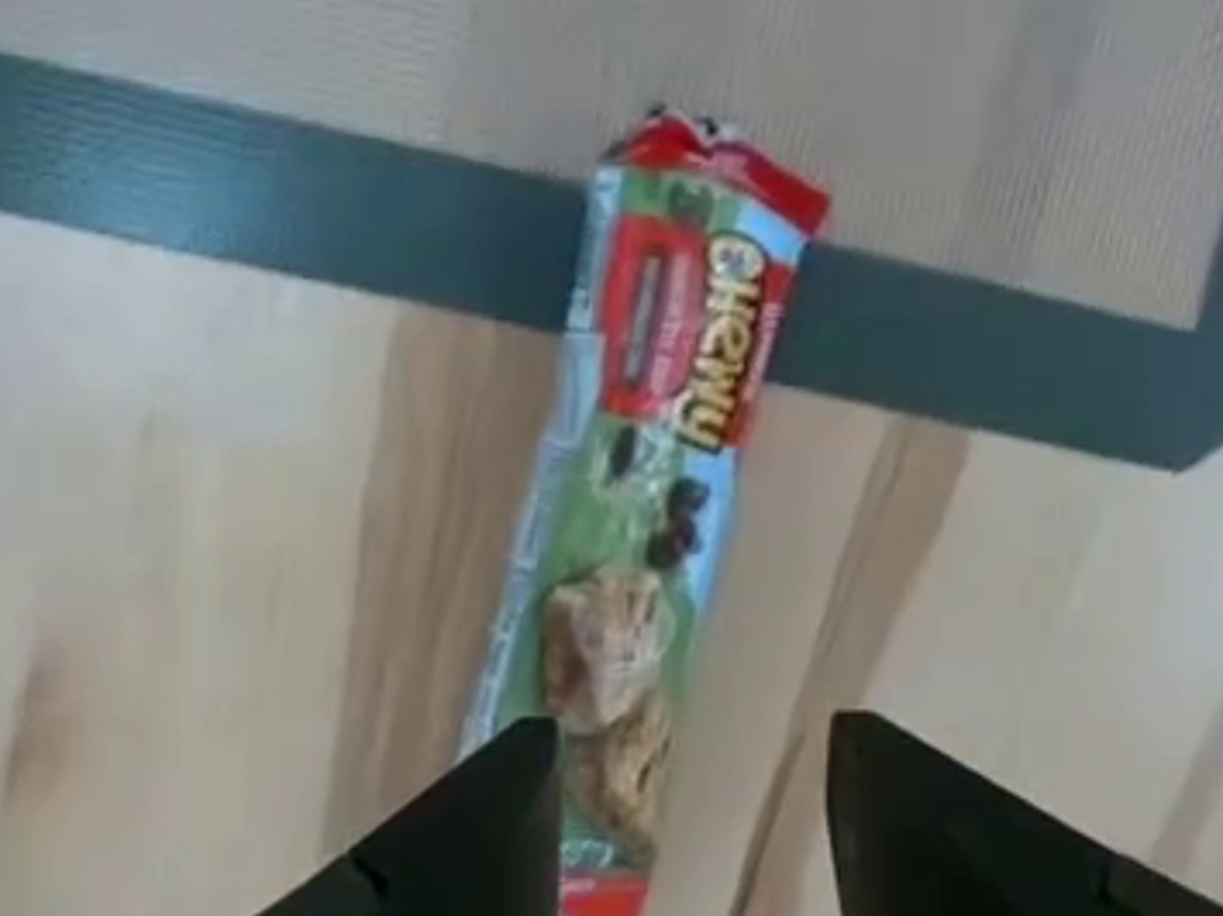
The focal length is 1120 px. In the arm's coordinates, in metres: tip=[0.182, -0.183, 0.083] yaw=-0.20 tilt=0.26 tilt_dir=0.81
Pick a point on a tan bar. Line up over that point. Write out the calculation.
Tan bar: at (652, 514)
Where the gripper would land: (594, 625)
Offset right in the image ~ 0.011 m
Offset up in the image ~ 0.018 m
Image right, in the arm's axes = (cos(yaw), sin(yaw)) = (cos(-0.20), sin(-0.20)) = (0.980, -0.199)
Image up, in the arm's axes = (-sin(yaw), cos(yaw)) = (0.199, 0.980)
Move = offset right * image right + offset up * image up = 0.011 * (0.980, -0.199) + 0.018 * (0.199, 0.980) = (0.014, 0.015) m
New position = tip + move = (0.182, -0.183) + (0.014, 0.015) = (0.196, -0.168) m
Length of the move = sqrt(0.014**2 + 0.015**2) = 0.021 m
Lined up before moving (within 0.02 m)? 0.021 >= 0.02, so no
